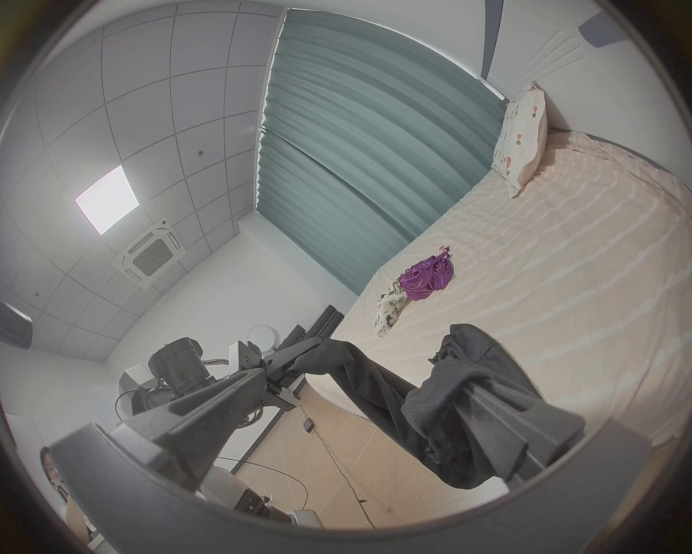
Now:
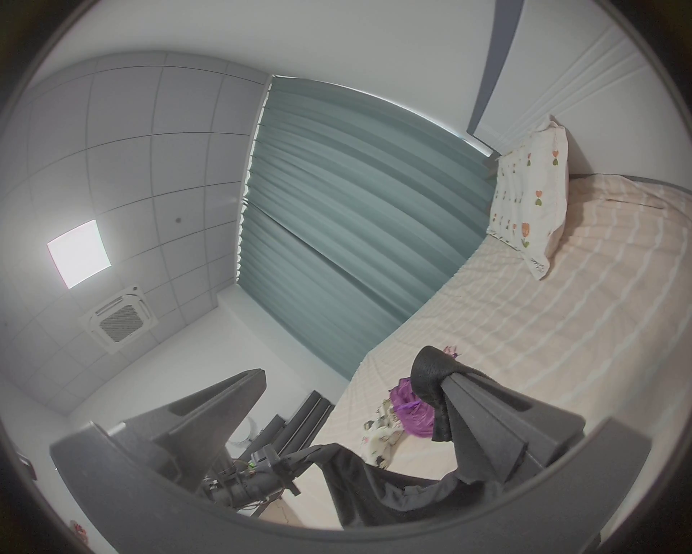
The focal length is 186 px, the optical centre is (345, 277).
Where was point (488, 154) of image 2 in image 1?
[502, 98]
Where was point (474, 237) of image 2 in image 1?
[480, 168]
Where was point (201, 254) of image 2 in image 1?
[223, 183]
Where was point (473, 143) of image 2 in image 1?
[489, 87]
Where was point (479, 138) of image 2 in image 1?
[492, 84]
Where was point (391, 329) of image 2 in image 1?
[400, 248]
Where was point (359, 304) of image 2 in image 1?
[374, 225]
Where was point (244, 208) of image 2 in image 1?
[262, 136]
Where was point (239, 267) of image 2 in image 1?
[258, 194]
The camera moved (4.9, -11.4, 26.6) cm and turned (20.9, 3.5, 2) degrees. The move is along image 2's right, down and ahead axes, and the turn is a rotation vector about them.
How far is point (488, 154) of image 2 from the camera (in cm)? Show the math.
Same point in image 1: (502, 98)
Lens distortion: too large to triangulate
Depth ≈ 91.4 cm
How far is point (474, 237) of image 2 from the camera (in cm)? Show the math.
Same point in image 1: (480, 168)
Lens distortion: too large to triangulate
Depth ≈ 127.2 cm
